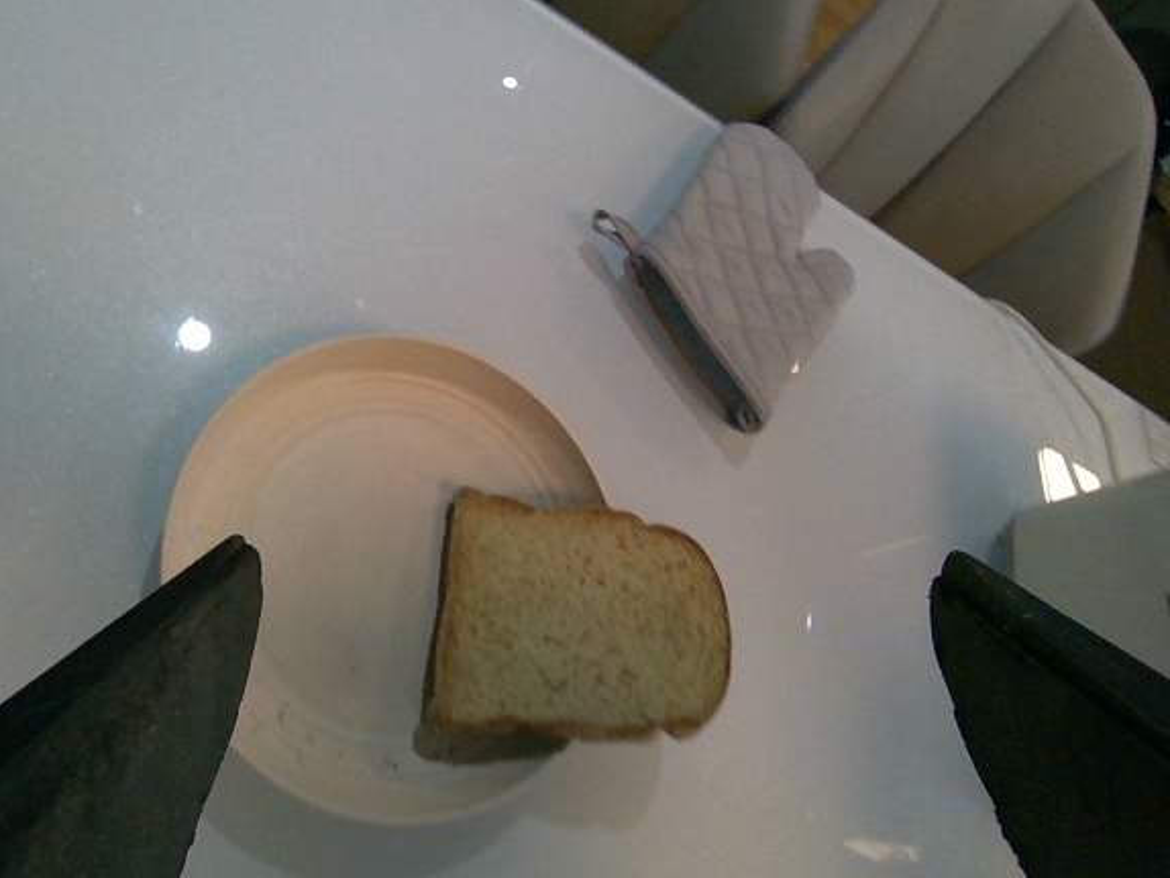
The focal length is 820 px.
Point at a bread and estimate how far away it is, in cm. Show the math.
Position in the image: (573, 618)
Endpoints: (439, 607), (730, 644)
Size in the image = √((730 − 439)² + (644 − 607)²) = 293 px
Real size ≈ 13.6 cm
Distance from the camera = focal length × real size / size in the image = 820 × 13.6 / 293 = 38.1 cm
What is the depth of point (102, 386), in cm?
36.3
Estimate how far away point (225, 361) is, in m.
0.394
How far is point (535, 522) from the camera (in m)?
0.391
